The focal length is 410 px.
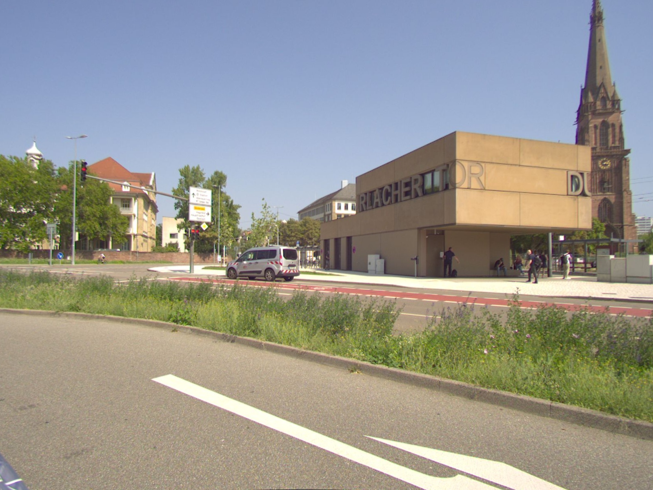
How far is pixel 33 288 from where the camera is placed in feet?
36.7

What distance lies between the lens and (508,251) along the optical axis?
27.1 metres

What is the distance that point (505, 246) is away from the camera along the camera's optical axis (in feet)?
88.8

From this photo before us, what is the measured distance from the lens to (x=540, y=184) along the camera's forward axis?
22.9 m

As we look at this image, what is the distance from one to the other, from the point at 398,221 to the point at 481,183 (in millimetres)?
6229

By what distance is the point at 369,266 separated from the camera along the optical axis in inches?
1158

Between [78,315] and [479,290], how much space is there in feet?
50.6

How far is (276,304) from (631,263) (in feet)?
69.9

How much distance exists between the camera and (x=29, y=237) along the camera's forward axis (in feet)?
229

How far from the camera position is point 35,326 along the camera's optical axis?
788cm

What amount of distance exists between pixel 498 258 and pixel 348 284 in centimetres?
1165

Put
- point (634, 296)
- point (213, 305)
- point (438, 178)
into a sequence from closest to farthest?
point (213, 305) → point (634, 296) → point (438, 178)

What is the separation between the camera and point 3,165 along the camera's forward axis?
67938 millimetres

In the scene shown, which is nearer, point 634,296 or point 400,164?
point 634,296

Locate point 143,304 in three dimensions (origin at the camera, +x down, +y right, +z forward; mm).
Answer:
(1232, -3875, 8424)

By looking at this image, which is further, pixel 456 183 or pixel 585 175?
pixel 585 175

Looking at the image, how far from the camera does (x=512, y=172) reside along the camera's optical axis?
22444 mm

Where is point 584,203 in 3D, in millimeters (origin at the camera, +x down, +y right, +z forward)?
(-2283, 14644, 24023)

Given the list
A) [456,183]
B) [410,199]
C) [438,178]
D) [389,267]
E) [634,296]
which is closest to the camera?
[634,296]

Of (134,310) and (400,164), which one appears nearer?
(134,310)

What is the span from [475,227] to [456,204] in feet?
5.05

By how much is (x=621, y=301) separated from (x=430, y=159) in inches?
469

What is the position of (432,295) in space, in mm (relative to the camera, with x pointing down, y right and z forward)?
(1855, 3954, 15582)
